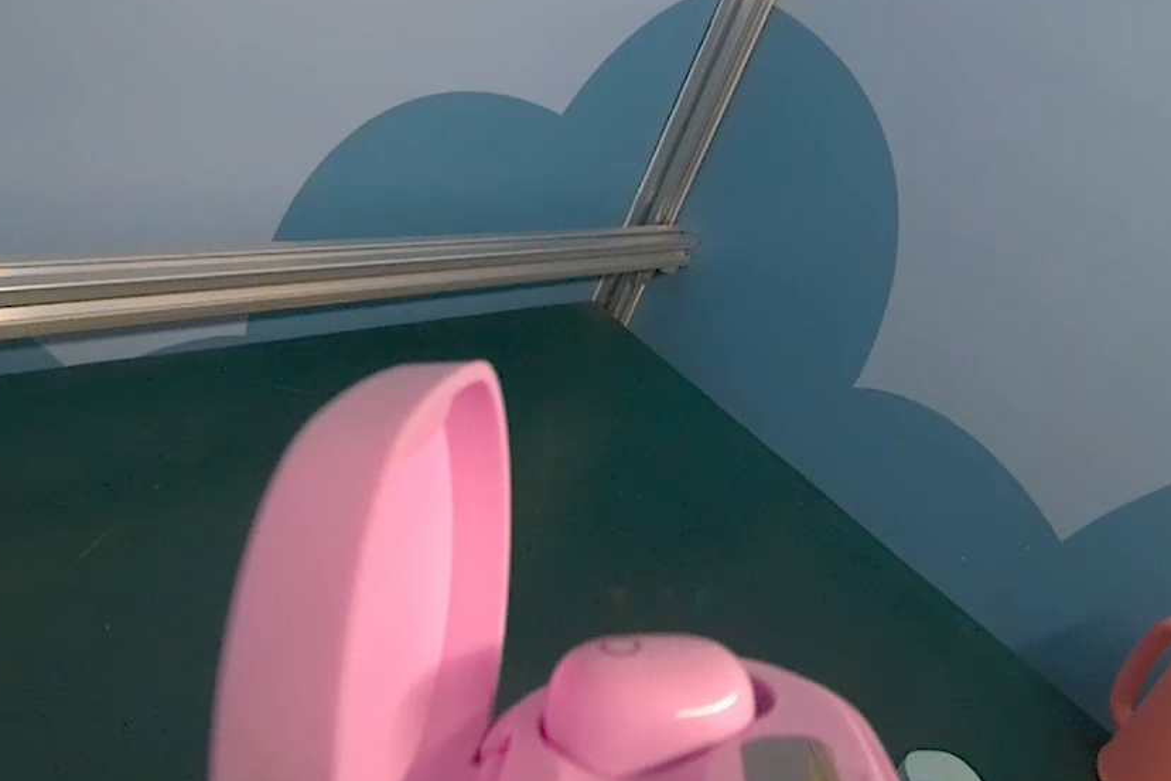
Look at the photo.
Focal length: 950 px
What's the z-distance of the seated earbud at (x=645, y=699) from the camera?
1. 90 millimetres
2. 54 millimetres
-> 1
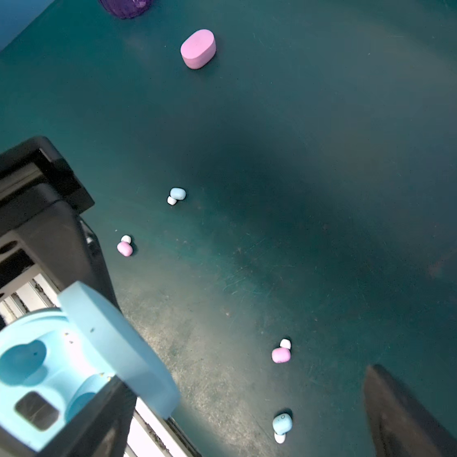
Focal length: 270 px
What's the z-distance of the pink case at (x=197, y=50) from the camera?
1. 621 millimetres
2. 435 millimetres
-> 2
